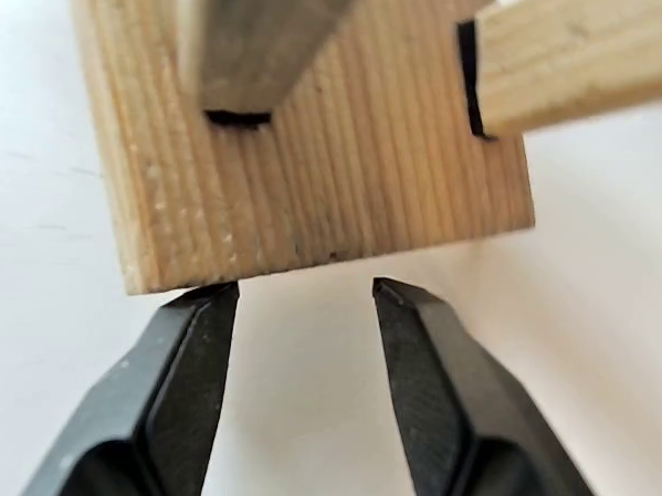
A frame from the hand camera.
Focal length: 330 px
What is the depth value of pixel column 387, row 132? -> roughly 9.8 centimetres
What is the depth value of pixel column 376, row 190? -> roughly 9.7 centimetres
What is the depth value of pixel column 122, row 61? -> roughly 7.2 centimetres
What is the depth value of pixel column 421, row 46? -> roughly 10.5 centimetres
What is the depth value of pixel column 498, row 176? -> roughly 11.8 centimetres
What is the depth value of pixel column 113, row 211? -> roughly 7.6 centimetres
